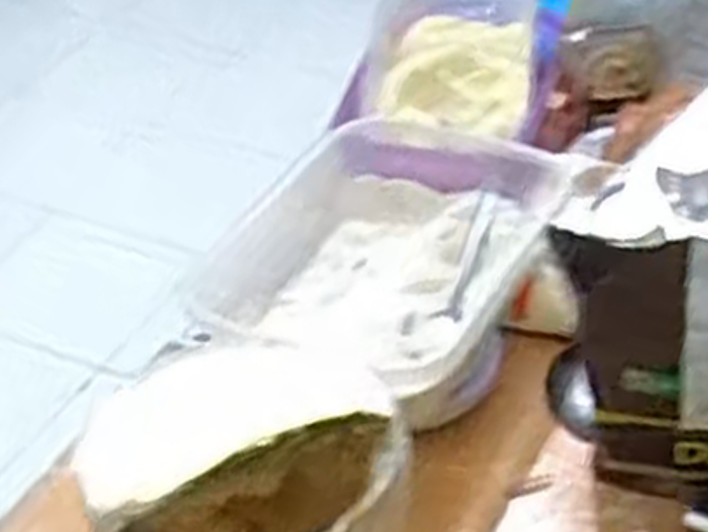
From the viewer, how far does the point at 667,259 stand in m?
0.666

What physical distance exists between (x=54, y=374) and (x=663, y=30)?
120.5cm

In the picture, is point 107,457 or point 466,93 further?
point 466,93

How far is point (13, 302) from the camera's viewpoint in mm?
2069

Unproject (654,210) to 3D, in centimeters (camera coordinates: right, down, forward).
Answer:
(19.9, -3.7, 92.4)

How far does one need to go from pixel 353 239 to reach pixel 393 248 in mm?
30

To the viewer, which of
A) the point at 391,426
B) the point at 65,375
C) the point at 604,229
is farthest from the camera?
the point at 65,375

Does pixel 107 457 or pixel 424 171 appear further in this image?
pixel 424 171

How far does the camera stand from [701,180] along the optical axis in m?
0.923

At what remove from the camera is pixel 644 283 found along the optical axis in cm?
67.9

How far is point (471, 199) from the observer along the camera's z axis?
0.899 m

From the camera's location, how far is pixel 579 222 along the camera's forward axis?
92.8 cm

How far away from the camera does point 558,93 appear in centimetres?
106.8

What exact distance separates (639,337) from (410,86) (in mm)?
411

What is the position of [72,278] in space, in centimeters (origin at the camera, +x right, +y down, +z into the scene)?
(-42.4, 1.8, 209.3)

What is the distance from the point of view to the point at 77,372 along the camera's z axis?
1.944m

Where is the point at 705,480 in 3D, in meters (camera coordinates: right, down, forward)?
(0.191, 0.116, 0.761)

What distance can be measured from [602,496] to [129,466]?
0.284 metres

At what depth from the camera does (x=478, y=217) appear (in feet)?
2.922

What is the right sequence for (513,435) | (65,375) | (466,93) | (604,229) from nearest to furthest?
(513,435) < (604,229) < (466,93) < (65,375)

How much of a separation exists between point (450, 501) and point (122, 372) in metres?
1.181

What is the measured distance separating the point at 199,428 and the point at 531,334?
1.016ft

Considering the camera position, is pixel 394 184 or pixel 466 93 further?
pixel 466 93
